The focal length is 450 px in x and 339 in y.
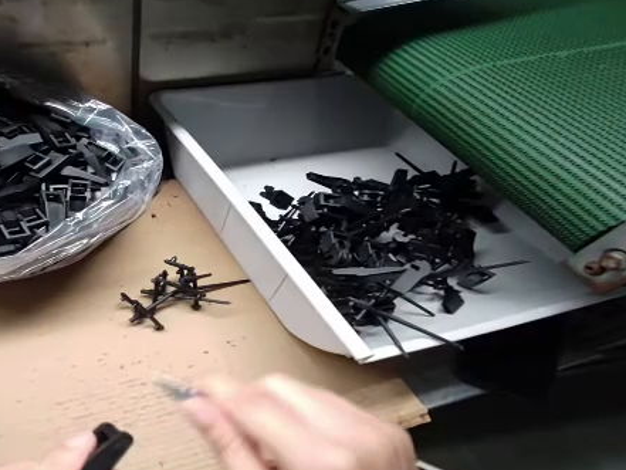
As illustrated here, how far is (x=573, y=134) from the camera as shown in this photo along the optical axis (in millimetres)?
453

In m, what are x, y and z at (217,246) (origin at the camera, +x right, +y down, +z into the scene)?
(-0.107, 0.016, 0.519)

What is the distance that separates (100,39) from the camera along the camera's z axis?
0.459 meters

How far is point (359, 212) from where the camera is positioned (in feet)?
1.512

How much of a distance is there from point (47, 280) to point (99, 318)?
0.274 feet

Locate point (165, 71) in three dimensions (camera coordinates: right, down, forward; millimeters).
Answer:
(-175, -265, 544)

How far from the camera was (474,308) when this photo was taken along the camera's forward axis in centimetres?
51.0

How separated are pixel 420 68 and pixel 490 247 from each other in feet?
0.974

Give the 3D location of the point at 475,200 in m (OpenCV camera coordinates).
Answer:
(0.184, -0.053, 0.672)

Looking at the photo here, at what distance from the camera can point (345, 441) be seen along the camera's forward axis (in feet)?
0.518

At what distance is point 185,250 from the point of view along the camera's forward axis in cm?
50.2

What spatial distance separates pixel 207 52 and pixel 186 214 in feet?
0.848

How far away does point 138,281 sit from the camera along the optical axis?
17.41 inches

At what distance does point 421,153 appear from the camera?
2.599 ft

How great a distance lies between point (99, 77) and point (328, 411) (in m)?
0.529

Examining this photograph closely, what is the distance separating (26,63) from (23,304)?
0.354 m

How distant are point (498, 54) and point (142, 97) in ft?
1.203

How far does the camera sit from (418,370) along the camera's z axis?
0.478 meters
